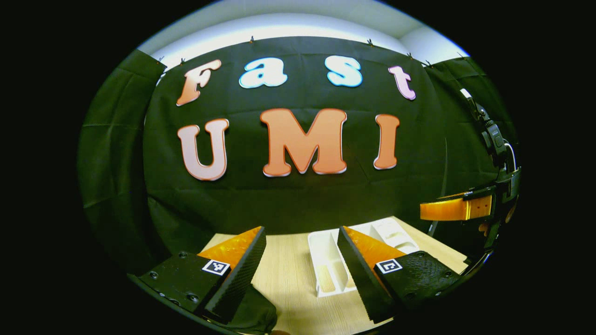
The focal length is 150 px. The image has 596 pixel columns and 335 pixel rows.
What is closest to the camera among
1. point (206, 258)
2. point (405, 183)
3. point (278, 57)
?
point (206, 258)

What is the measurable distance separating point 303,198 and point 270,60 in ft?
2.513

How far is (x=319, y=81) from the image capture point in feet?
1.764

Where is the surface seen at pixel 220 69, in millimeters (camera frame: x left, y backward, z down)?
(374, -502, -562)

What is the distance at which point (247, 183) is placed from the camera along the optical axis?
656 mm

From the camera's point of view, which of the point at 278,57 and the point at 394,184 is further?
the point at 394,184

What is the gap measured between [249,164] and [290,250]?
1.639 feet

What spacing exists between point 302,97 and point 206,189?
670 mm

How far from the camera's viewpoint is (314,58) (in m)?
0.506

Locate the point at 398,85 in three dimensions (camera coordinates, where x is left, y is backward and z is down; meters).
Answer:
(-0.455, -0.444, -0.429)

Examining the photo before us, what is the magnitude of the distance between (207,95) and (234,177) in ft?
1.561

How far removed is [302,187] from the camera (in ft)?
2.242

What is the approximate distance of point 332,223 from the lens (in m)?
0.756

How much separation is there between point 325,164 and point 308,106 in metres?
0.291

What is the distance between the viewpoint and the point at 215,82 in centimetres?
51.9

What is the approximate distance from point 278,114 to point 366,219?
2.619 feet

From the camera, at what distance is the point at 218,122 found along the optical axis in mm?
569

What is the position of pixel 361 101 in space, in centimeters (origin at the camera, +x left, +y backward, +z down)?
(-28.4, -54.4, -34.1)

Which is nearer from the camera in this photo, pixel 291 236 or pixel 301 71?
pixel 301 71

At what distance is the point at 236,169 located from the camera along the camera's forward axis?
0.635 meters

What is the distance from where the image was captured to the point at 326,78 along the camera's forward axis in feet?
1.757

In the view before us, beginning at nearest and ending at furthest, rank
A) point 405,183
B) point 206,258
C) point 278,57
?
point 206,258 → point 278,57 → point 405,183

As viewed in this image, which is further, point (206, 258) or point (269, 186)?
point (269, 186)
